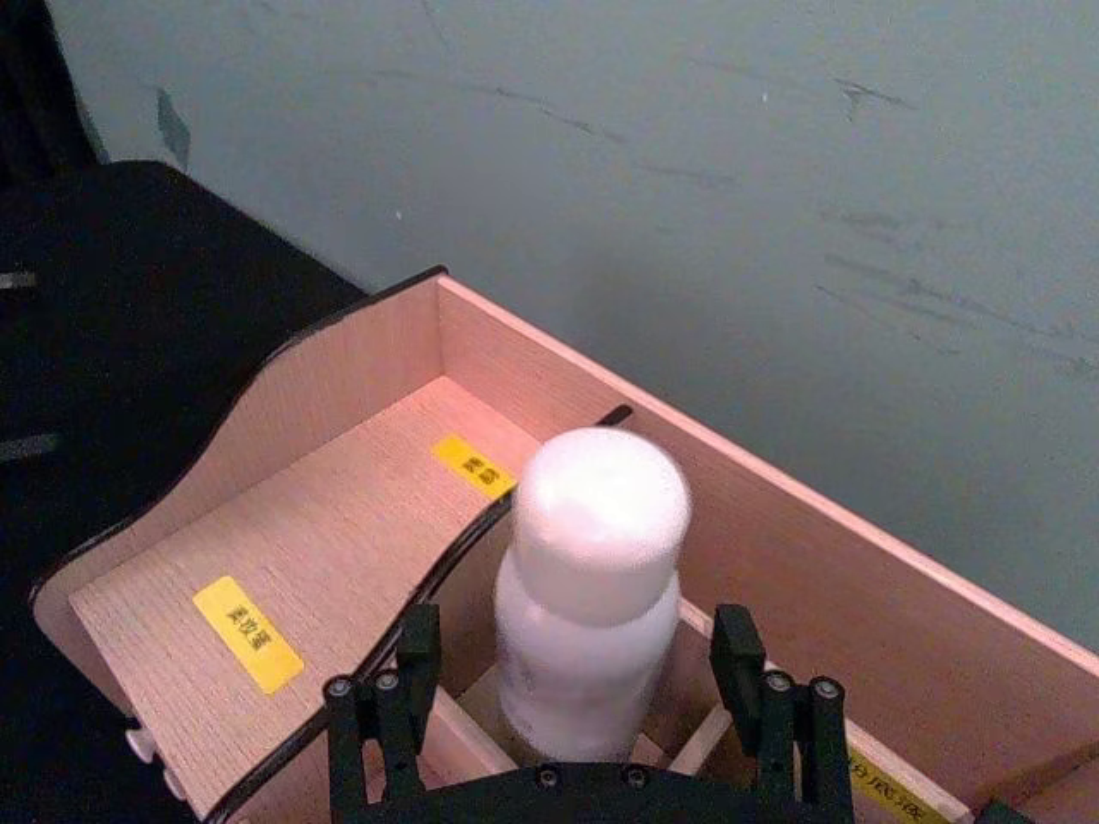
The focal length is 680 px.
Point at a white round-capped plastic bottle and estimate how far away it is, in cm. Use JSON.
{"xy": [586, 582], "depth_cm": 13.0}
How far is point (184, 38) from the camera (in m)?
0.53
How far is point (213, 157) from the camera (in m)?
0.61
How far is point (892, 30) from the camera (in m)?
0.21
